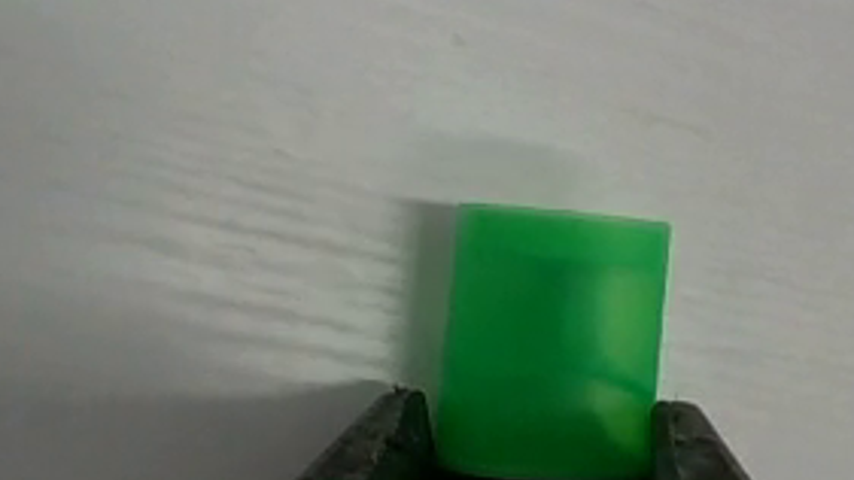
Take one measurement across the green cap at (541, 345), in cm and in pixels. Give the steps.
True size ≈ 2.5 cm
Opposite edges: (447, 337), (656, 356)
Apparent size = √((656 − 447)² + (356 − 337)²) = 210 px
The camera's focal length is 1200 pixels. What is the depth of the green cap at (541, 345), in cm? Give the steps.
Depth = focal length × true size ÷ apparent size = 1200 × 2.5 ÷ 210 = 14.3 cm
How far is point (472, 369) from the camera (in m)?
0.141
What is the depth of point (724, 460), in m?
0.127
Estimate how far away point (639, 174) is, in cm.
16.6
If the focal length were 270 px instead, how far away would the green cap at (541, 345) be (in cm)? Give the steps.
Depth = focal length × true size ÷ apparent size = 270 × 2.5 ÷ 210 = 3.2 cm
